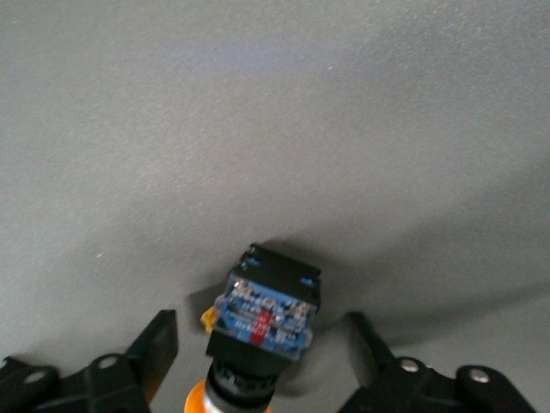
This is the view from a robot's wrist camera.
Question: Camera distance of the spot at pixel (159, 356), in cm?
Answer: It's 13.3cm away.

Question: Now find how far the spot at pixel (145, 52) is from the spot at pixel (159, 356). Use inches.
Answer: I'd say 4.8in.

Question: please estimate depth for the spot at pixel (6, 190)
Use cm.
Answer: I'd say 15.8cm.

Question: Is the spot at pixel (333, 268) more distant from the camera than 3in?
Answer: yes

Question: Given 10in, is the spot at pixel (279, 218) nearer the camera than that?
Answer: yes

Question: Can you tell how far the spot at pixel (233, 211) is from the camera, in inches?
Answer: About 5.6in from the camera.

